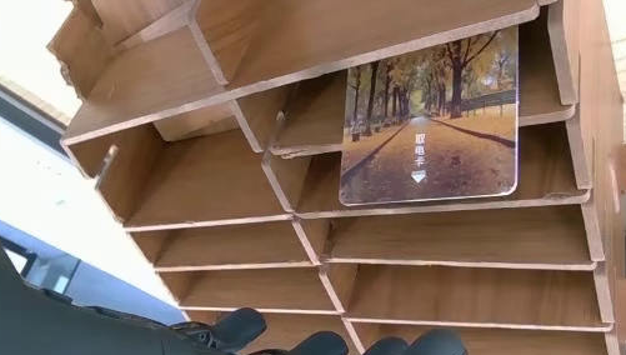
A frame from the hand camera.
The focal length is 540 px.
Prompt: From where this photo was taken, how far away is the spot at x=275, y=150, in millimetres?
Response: Approximately 200 mm.

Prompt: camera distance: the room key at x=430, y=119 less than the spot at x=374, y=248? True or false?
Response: True.

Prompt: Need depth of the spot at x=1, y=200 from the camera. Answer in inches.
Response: Estimated at 21.9 in.

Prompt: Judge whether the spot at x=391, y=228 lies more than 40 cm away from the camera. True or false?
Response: False.

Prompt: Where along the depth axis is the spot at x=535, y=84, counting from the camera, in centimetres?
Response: That's 15.1 cm.

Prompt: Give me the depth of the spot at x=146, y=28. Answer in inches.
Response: Close to 10.3 in.

